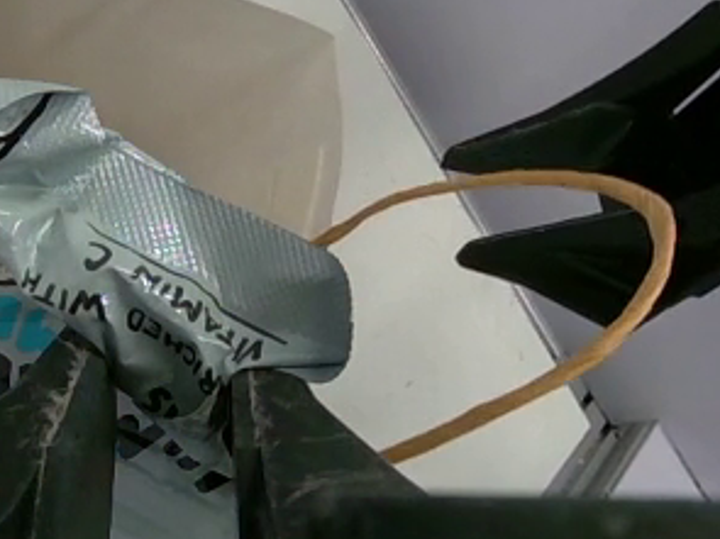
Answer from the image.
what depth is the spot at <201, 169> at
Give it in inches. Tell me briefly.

Maybe 12.2 in.

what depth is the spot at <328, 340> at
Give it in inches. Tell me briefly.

Maybe 5.1 in.

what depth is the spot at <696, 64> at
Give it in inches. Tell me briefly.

Maybe 15.0 in.

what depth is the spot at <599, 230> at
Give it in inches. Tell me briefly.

Maybe 14.8 in.

